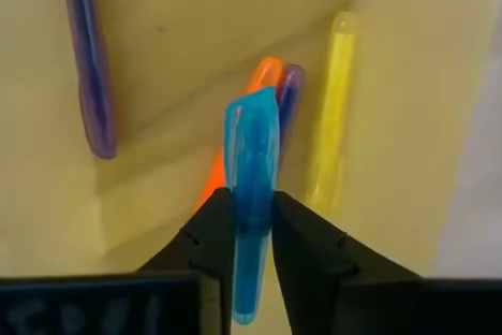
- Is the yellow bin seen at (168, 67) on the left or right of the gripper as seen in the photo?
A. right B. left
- B.
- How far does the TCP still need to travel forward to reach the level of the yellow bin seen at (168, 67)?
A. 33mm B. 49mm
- B.
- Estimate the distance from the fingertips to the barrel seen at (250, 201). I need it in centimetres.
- 1.3cm
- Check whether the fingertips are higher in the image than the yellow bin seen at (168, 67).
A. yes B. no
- B.
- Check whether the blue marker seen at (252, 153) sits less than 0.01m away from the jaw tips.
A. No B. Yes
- A.
